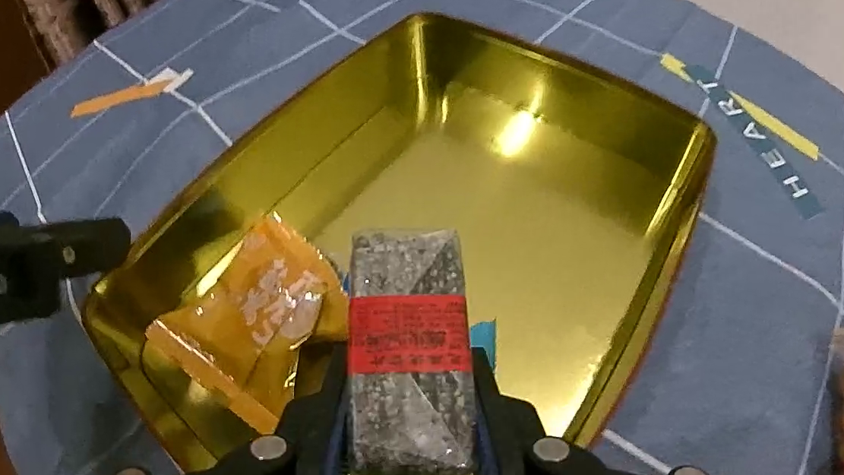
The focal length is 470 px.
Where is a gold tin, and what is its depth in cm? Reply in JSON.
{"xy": [566, 178], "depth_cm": 22.7}
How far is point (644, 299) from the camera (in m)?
0.180
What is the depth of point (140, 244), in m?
0.167
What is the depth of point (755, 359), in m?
0.162
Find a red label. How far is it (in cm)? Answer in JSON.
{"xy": [393, 332], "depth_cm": 9.8}
